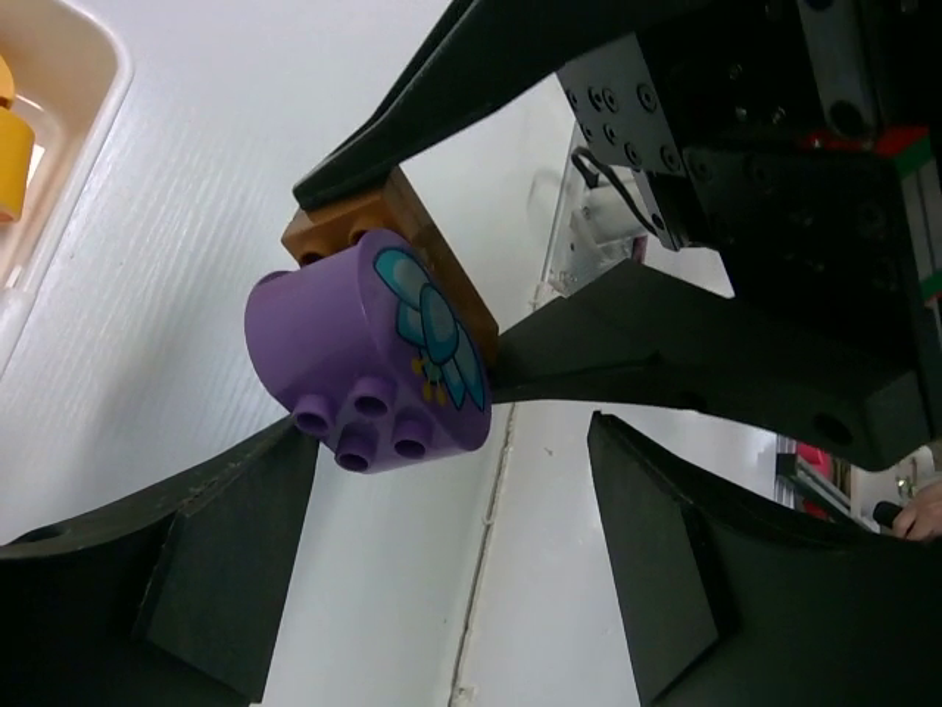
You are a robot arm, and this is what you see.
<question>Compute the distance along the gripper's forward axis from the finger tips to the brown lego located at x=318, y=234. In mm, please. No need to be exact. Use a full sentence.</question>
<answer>Projected onto the approach axis, the distance from the fingertips to the brown lego located at x=318, y=234 comes to 33 mm.</answer>
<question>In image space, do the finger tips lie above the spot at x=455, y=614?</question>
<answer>Yes.</answer>
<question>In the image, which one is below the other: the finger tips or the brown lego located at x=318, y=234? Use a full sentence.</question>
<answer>In the image, the finger tips are below the brown lego located at x=318, y=234.</answer>
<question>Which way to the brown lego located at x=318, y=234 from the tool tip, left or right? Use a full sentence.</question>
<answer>With the gripper as reference, the brown lego located at x=318, y=234 sits to the left.</answer>
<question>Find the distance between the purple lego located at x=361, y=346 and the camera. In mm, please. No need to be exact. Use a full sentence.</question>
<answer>The purple lego located at x=361, y=346 lies at roughly 118 mm from the camera.</answer>
